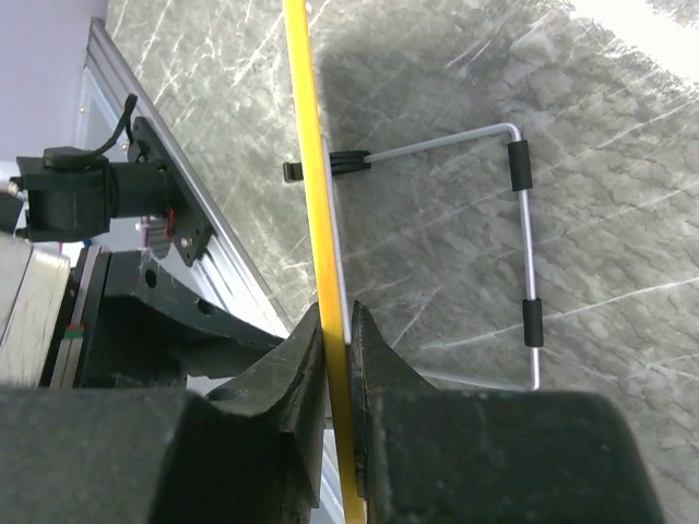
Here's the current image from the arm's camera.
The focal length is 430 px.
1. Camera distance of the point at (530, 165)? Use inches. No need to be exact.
9 in, roughly.
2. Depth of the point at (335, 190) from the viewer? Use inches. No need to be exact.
The point at (335, 190) sits about 13 in away.
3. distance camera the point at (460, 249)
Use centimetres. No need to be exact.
Estimated at 27 cm.
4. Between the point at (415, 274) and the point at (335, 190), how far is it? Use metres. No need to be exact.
Looks like 0.09 m.
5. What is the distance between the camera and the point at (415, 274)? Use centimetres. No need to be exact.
Roughly 29 cm.
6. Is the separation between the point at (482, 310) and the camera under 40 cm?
yes
